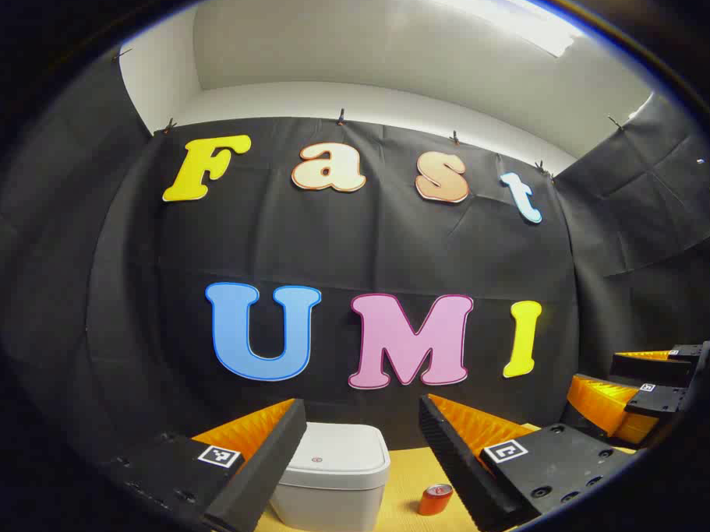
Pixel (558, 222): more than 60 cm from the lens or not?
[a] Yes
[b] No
a
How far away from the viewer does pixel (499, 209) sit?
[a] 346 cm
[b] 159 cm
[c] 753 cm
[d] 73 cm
d
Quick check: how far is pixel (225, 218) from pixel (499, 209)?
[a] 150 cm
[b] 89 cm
b
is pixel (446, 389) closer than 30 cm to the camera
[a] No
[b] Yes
a
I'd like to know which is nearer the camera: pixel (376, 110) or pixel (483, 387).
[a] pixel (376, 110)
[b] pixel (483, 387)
b
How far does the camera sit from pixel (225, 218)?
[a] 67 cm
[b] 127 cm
a
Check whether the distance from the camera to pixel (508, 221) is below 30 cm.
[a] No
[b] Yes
a
